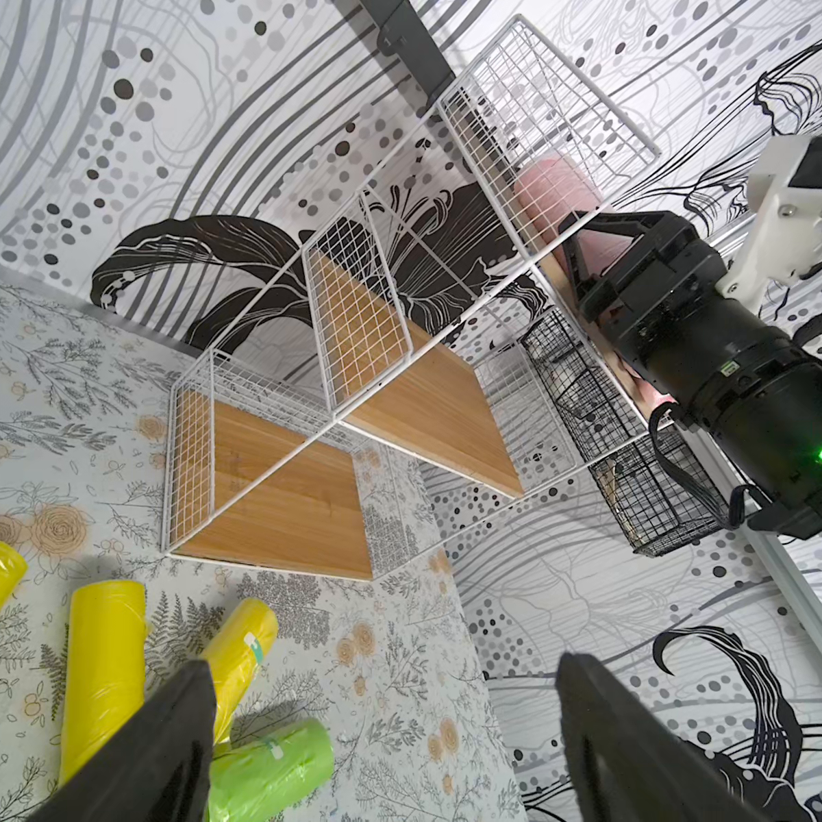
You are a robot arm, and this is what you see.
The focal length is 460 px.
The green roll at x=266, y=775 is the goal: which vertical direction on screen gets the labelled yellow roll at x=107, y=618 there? down
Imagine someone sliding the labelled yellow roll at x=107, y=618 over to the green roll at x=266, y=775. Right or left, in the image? right
